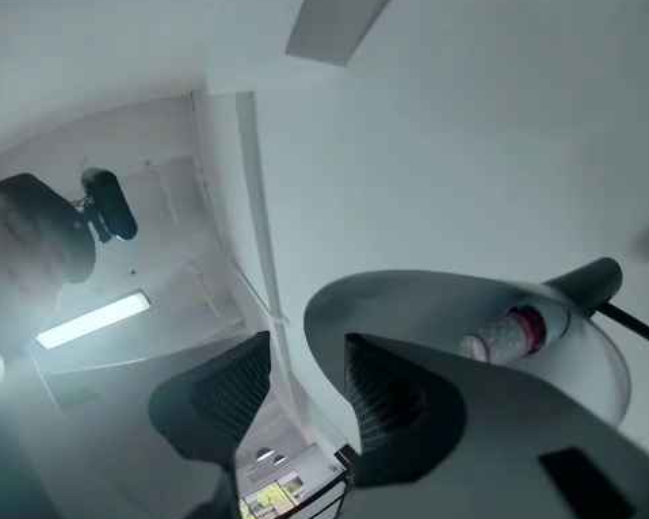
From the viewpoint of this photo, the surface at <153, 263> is 140.6 cm away.
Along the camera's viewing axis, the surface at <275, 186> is 67.1 cm out.
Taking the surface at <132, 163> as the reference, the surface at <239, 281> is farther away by 74.0 cm.
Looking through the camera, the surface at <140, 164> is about 96.7 cm away.
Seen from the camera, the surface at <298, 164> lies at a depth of 52.6 cm.
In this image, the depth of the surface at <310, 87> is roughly 36.7 cm.
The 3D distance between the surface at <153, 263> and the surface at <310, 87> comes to 180.6 cm.
